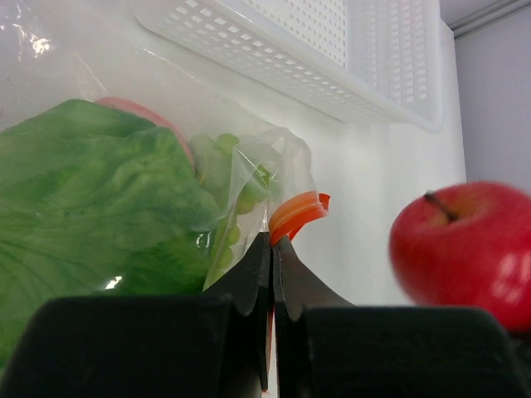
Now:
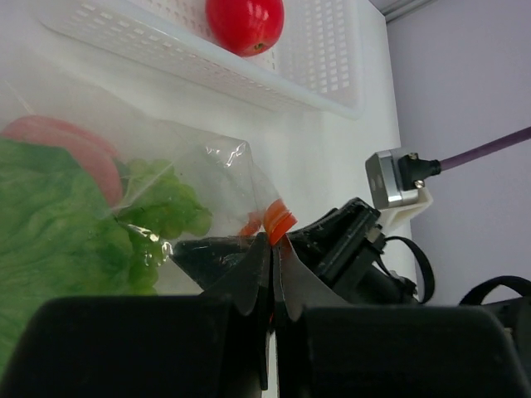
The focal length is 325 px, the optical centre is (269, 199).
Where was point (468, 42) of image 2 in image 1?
out of view
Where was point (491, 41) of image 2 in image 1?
out of view
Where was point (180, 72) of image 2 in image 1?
[259, 75]
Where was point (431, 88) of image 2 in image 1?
[502, 106]
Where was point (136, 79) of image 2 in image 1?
[216, 80]
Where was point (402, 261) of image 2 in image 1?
hidden
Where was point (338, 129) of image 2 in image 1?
[403, 144]
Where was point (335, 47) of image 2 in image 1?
[412, 57]
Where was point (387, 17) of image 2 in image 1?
[455, 32]
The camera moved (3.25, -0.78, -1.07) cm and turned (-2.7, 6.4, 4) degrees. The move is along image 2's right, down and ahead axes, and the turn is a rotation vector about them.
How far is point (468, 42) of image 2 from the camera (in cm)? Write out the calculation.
In image 1: out of view, so can't triangulate
Estimated depth: about 67.1 cm
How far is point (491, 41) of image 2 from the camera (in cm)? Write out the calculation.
In image 1: out of view, so can't triangulate
Estimated depth: about 64.3 cm
